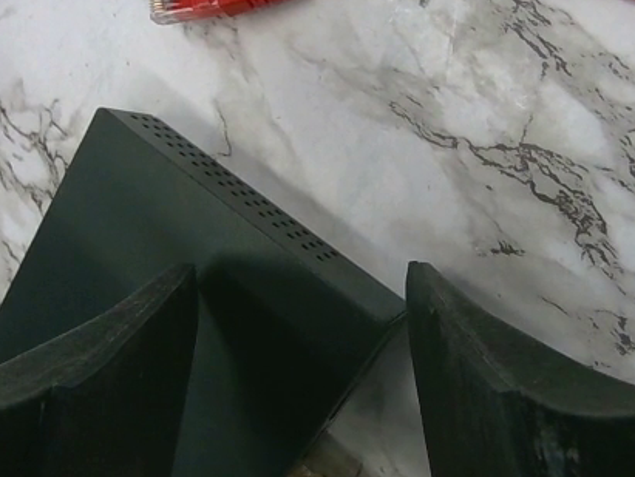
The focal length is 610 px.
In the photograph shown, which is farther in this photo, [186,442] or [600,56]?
[186,442]

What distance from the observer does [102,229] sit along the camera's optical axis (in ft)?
0.553

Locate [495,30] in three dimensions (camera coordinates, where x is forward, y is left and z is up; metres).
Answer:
(0.149, -0.045, 0.053)

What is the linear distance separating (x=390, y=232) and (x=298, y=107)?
4.4 centimetres

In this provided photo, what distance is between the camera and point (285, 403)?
0.496ft

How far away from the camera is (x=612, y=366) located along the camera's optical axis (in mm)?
146

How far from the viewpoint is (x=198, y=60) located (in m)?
0.181

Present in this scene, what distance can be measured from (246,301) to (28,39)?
0.130m

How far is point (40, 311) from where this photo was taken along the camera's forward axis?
179mm

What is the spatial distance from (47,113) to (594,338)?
0.599ft

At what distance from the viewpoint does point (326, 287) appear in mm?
145

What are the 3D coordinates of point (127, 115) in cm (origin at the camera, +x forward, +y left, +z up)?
(17.3, 5.5, 3.6)

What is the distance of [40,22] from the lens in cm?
20.4

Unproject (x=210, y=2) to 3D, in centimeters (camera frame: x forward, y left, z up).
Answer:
(16.3, 2.9, 6.5)

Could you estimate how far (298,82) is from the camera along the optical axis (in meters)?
0.170

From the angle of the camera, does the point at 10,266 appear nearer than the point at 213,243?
No

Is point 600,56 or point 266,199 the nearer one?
point 600,56

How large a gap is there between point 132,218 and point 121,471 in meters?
0.082

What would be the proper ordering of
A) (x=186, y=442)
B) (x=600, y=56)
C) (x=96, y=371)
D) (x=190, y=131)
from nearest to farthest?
(x=96, y=371), (x=600, y=56), (x=186, y=442), (x=190, y=131)

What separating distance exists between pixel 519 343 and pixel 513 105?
0.252ft

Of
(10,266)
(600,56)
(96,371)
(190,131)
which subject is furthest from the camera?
(10,266)

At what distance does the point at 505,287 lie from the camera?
15.4 centimetres

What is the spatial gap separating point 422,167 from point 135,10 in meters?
0.106
